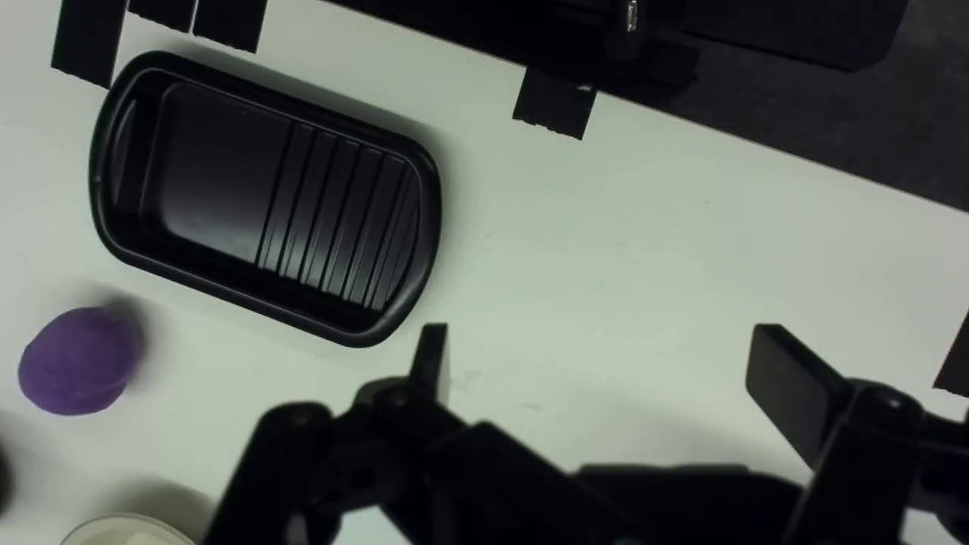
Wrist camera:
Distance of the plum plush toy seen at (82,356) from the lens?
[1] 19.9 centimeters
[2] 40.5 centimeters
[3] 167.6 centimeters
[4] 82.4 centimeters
[2]
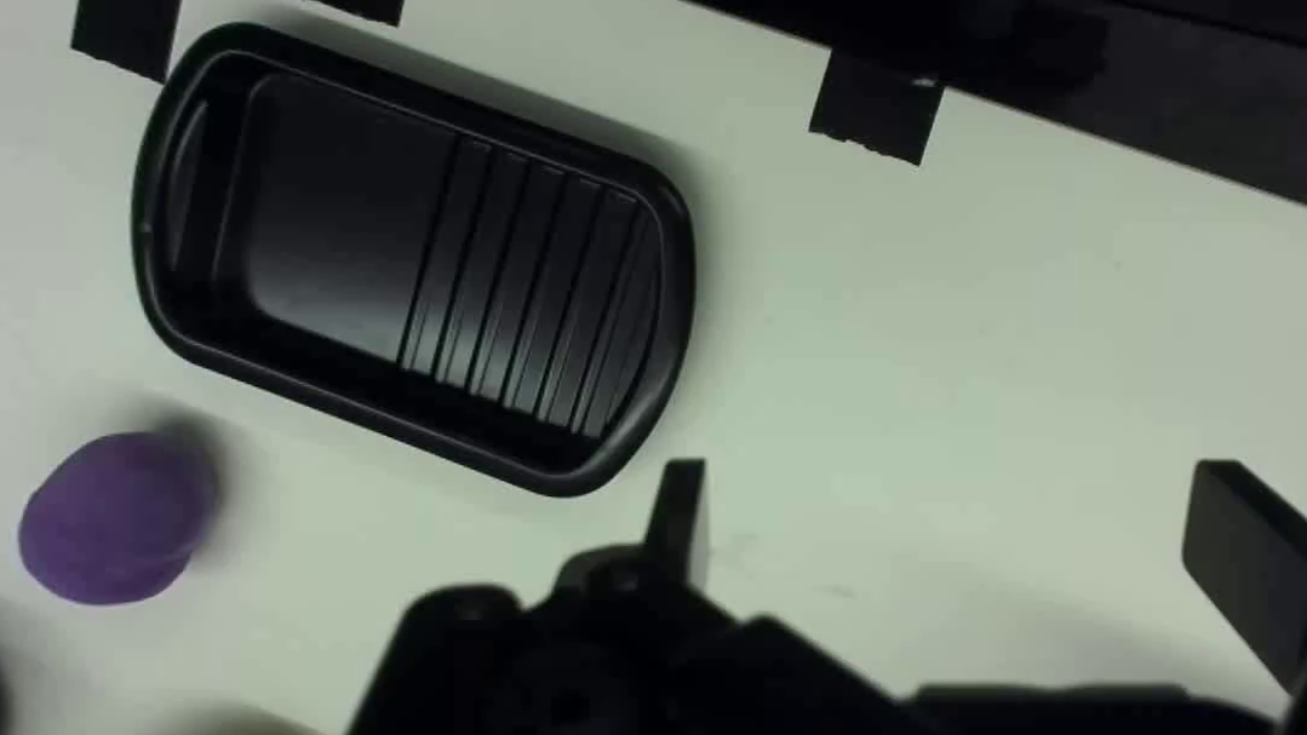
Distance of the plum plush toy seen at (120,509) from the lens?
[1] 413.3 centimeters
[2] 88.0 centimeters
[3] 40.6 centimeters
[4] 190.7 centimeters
[3]
